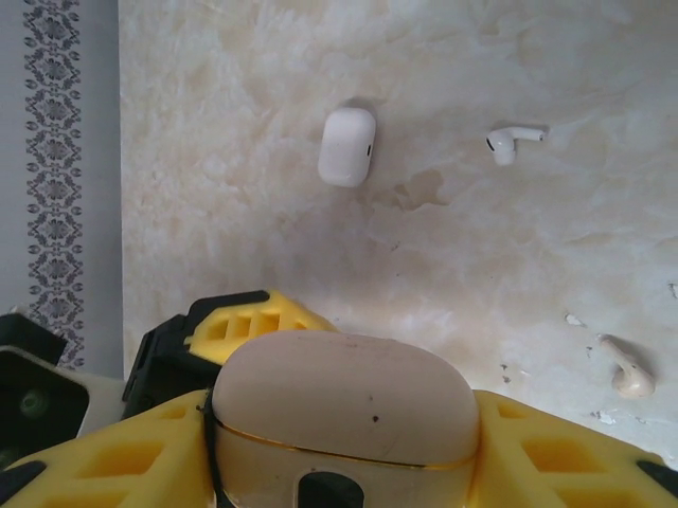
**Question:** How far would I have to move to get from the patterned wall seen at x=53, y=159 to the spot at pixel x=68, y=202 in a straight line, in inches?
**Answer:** About 2.6 in.

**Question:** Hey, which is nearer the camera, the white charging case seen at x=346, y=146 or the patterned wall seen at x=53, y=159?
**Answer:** The white charging case.

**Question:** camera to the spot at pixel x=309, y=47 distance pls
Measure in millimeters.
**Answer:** About 365 mm.

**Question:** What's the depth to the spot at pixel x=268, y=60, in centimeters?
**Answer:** About 40.1 cm.

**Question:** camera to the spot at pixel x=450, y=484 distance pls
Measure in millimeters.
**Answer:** About 73 mm.

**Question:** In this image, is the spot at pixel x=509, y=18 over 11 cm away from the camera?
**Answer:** Yes.

